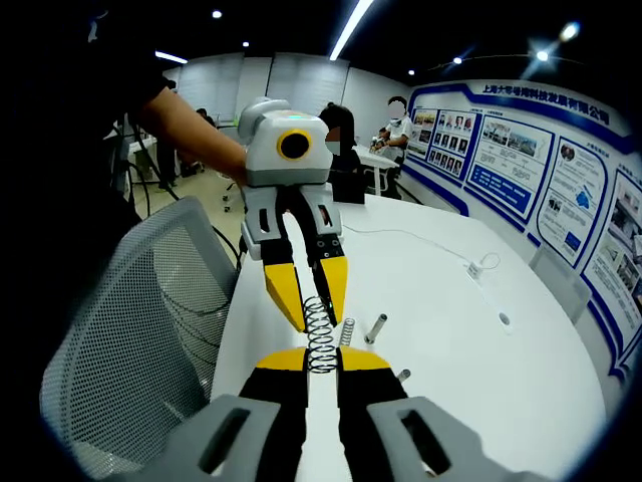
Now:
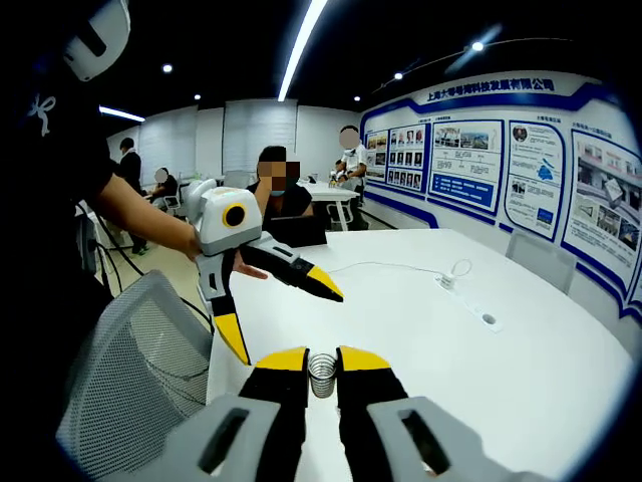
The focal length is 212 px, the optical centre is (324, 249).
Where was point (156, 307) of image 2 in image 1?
[186, 235]
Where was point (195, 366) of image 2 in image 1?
[213, 302]
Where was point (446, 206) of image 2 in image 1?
[481, 200]
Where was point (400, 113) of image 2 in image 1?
[453, 97]
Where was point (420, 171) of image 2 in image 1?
[463, 158]
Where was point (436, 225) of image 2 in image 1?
[468, 215]
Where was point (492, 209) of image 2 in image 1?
[524, 216]
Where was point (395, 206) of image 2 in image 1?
[430, 186]
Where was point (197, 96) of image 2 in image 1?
[245, 43]
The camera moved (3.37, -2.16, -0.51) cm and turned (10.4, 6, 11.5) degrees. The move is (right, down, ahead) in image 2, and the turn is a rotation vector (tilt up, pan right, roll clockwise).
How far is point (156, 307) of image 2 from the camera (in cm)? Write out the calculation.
Same point in image 1: (186, 235)
Lens distortion: too large to triangulate
Estimated depth ~ 24.5 cm
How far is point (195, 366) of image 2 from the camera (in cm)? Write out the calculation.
Same point in image 1: (213, 302)
Lens distortion: too large to triangulate
Estimated depth ~ 27.9 cm
